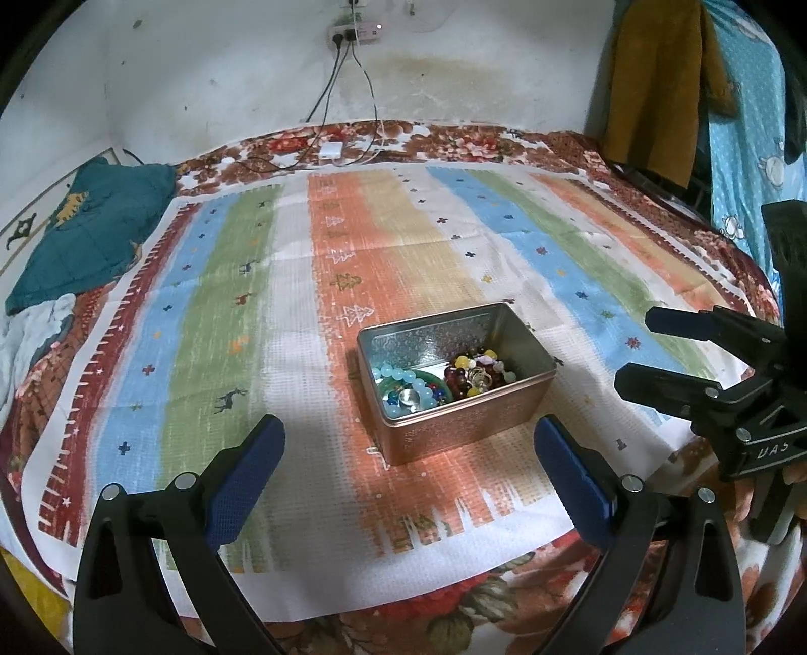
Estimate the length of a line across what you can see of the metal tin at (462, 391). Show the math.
Real size ≈ 11.2 cm
Edges: (444, 313), (474, 441)
Size in the image = √((474 - 444)² + (441 - 313)²) = 131 px
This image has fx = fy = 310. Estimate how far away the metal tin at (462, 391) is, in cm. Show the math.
Distance from the camera = focal length · real size / size in the image = 310 · 11.2 / 131 = 26.5 cm
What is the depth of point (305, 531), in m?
0.181
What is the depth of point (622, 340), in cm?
33.5
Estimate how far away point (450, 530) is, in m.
0.190
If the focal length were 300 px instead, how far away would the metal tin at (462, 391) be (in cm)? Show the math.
Distance from the camera = focal length · real size / size in the image = 300 · 11.2 / 131 = 25.6 cm
